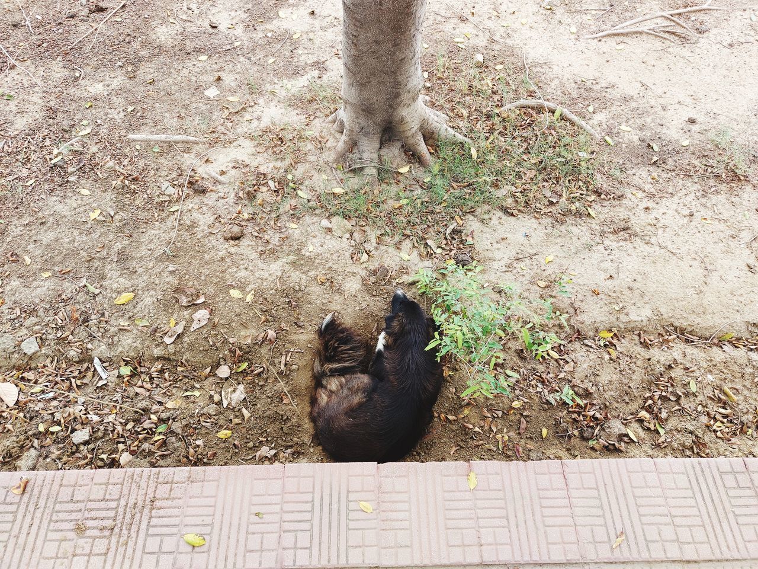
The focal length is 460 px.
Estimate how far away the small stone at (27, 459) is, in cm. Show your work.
Edge pixels: (36, 449), (18, 470)
True size: about 18.4 cm
Size in pixels = sqrt((36 - 18)^2 + (470 - 449)^2) = 28 px
Depth = focal length * true size / size in pixels = 460 * 18.4 / 28 = 302.3 cm
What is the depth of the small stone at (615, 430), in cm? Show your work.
Edge pixels: (602, 436), (622, 424)
True size: about 17.2 cm
Size in pixels = sqrt((622 - 602)^2 + (436 - 424)^2) = 23 px
Depth = focal length * true size / size in pixels = 460 * 17.2 / 23 = 344.0 cm
